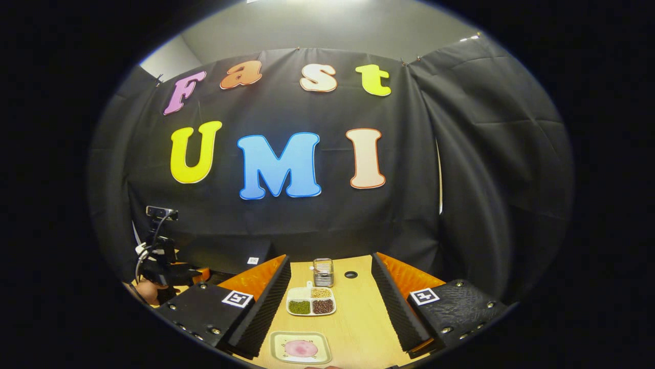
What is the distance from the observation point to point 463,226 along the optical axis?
1.729ft

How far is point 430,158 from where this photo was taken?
2.276ft

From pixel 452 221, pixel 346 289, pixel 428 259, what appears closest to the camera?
pixel 346 289

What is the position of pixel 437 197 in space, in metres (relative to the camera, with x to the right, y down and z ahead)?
(0.542, 0.052, 0.685)

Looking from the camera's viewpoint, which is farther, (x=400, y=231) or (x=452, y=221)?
(x=400, y=231)

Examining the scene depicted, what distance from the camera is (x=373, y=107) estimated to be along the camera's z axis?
70.1 cm

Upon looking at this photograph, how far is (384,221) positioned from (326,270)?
0.38 metres

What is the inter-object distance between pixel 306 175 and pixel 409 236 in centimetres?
60.5

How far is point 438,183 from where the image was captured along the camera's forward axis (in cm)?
68.4

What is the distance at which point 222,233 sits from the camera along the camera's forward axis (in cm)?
57.9

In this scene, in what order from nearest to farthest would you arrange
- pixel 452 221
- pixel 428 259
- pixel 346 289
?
pixel 346 289, pixel 452 221, pixel 428 259

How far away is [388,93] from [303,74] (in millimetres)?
464

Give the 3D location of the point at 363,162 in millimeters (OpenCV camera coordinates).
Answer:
(154, -126, 695)

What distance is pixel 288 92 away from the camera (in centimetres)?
60.9

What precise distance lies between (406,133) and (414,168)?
208 millimetres

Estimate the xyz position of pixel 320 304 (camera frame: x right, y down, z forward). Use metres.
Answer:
(-0.025, 0.427, 0.405)

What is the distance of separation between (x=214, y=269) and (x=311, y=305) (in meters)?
0.33

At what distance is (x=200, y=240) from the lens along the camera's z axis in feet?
1.57

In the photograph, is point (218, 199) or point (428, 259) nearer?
point (218, 199)

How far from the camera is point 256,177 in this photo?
1.975 feet

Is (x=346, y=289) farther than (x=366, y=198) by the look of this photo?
No

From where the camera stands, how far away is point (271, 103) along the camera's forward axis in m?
0.59

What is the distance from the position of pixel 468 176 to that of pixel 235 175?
98.5cm
